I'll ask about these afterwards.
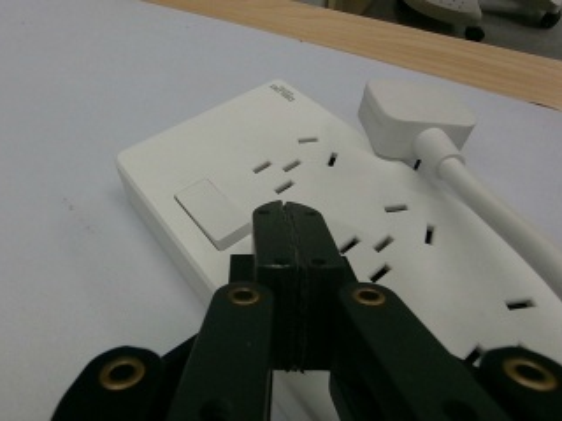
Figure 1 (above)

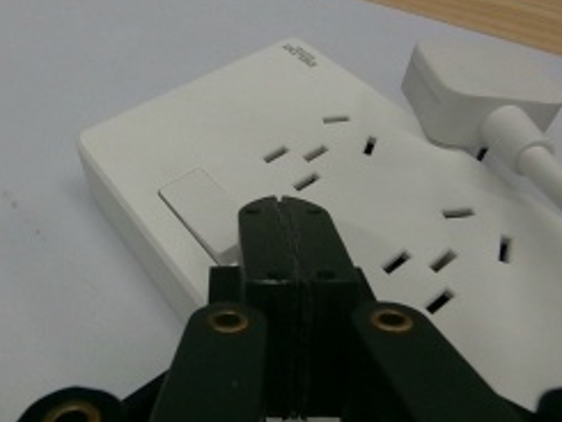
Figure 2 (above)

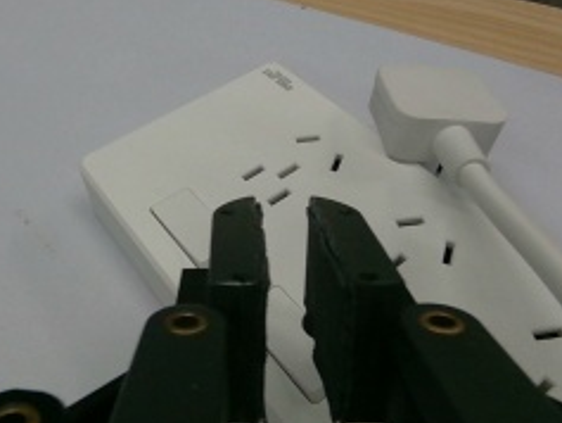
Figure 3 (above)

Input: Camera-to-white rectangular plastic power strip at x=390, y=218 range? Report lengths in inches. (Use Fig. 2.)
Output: 4.9 in
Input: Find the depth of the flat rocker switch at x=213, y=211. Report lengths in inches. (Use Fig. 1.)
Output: 5.0 in
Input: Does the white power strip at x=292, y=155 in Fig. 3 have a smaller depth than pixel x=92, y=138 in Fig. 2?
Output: nope
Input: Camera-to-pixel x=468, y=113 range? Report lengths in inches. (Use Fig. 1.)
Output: 5.7 in
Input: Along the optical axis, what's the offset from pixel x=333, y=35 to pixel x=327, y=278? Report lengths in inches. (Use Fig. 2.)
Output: -5.4 in
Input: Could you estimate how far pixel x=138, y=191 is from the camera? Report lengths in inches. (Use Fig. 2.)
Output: 5.0 in
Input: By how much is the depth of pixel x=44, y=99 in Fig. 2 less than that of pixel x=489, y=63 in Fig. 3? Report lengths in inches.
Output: 2.1 in
